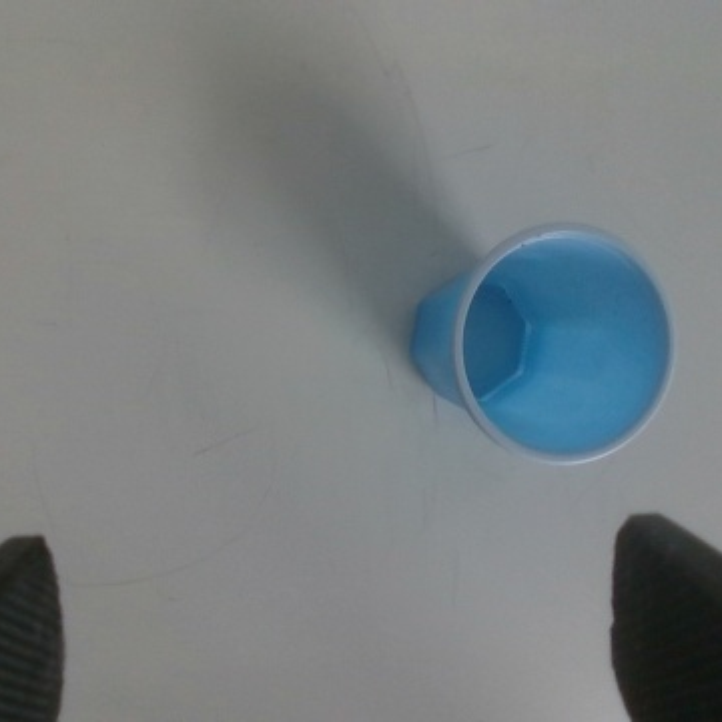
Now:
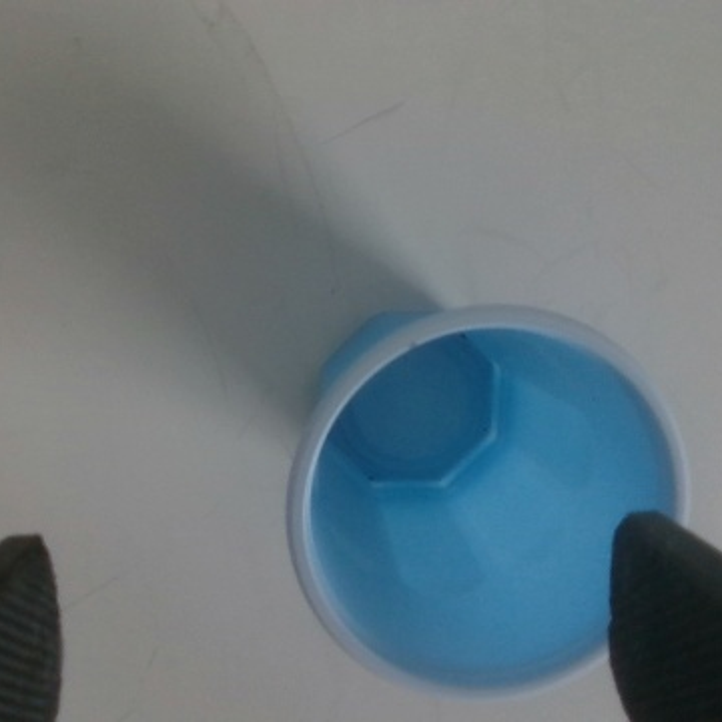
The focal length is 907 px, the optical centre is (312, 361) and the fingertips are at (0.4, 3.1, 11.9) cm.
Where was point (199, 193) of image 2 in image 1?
[360, 177]
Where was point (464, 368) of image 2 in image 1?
[508, 319]
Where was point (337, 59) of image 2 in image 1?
[458, 110]
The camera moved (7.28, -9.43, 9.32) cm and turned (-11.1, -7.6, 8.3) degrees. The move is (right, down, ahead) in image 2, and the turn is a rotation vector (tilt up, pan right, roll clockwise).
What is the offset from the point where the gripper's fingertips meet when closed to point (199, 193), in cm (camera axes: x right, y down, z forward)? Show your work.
Same point in image 1: (360, 177)
Lens distortion: small
Corrected for the turn = (360, 177) rotated by (11.1, 7.6, -8.3) degrees = (446, -35)
Parallax in x = 446 - 199 = 247 px
Pixels from centre = 446 - 312 = 134 px
Depth = (focal length · move right - pixels from centre · move ahead) / parallax = (907 · 7.28 - 134 · 9.32) / 247 = (6602.96 - 1248.88) / 247 = 5354.08 / 247 = 21.7 cm
Right of the camera = (x - centre x) · depth / focal length = (199 - 312) · 21.7 / 907 = -2.7 cm
Down from the camera = (y - centre y) · depth / focal length = (193 - 361) · 21.7 / 907 = -4.0 cm
From the fingertips = (right, down, depth) - fingertips = (-2.7, -4.0, 21.7) - (0.4, 3.1, 11.9) = (-3.1, -7.1, 9.8) cm
Between the fingers? no
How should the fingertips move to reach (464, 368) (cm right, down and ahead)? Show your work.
Same point in image 1: (508, 319)
Lens distortion: small
Corrected for the turn = (508, 319) rotated by (11.1, 7.6, -8.3) degrees = (625, 95)
Parallax in y = 95 - 368 = -273 px
Pixels from centre = 95 - 361 = -266 px
Depth = (focal length · move down - pixels from centre · move ahead) / parallax = (907 · (-9.43) - (-266) · 9.32) / (-273) = (-8553.01 - (-2479.12)) / (-273) = -6073.89 / (-273) = 22.2 cm
Right of the camera = (x - centre x) · depth / focal length = (464 - 312) · 22.2 / 907 = 3.7 cm
Down from the camera = (y - centre y) · depth / focal length = (368 - 361) · 22.2 / 907 = 0.2 cm
From the fingertips = (right, down, depth) - fingertips = (3.7, 0.2, 22.2) - (0.4, 3.1, 11.9) = (3.3, -2.9, 10.3) cm
Between the fingers? no
